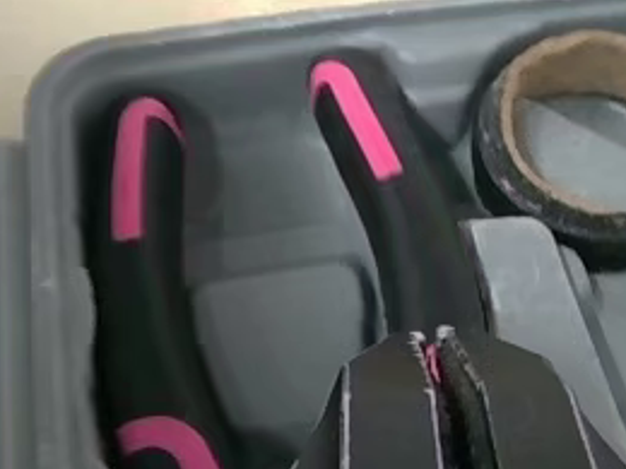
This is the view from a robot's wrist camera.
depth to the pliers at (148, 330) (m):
0.130
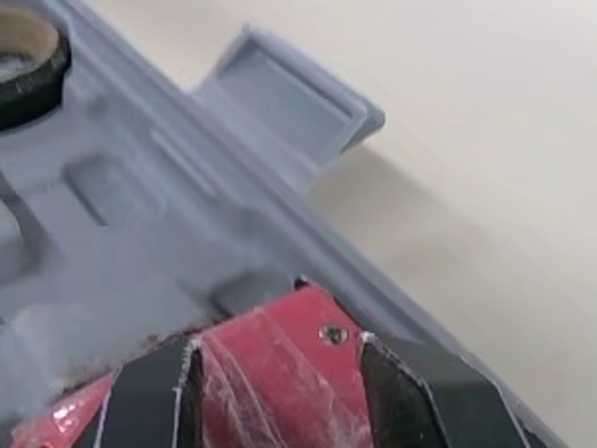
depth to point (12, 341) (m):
0.112
